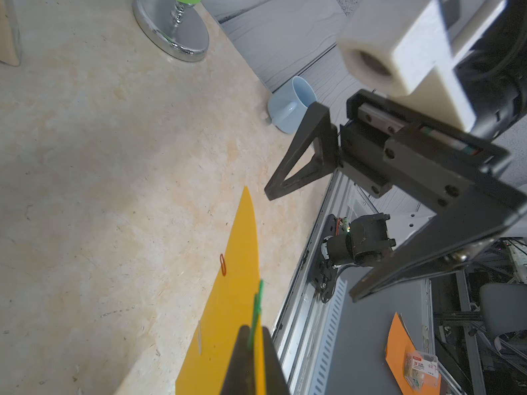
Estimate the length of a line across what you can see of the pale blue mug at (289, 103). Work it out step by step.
Actual span ≈ 13.1 cm
Opposite edges: (275, 125), (305, 81)
Apparent span = √((305 − 275)² + (125 − 81)²) = 53 px
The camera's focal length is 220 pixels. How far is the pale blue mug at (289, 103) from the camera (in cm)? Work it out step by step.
Depth = focal length × actual span / apparent span = 220 × 13.1 / 53 = 54.4 cm
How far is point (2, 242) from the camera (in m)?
0.222
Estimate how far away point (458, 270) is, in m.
0.124
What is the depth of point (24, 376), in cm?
20.4
